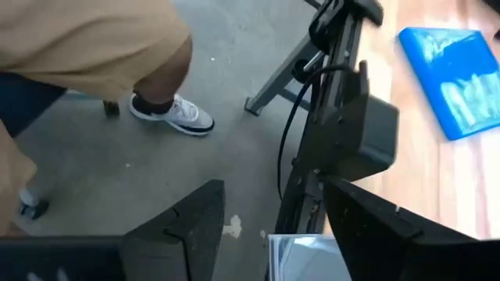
How much left-right adjustment before the fingers are lined up with the blue case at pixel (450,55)?
(A) 21.2cm right
(B) 21.2cm left
A
After going 38cm forward, am I still short of the blue case?
(A) Yes
(B) No
B
How much higher or lower than the tool line is the blue case, as seen by the wrist camera?
(A) 4.7cm down
(B) 4.7cm up
B
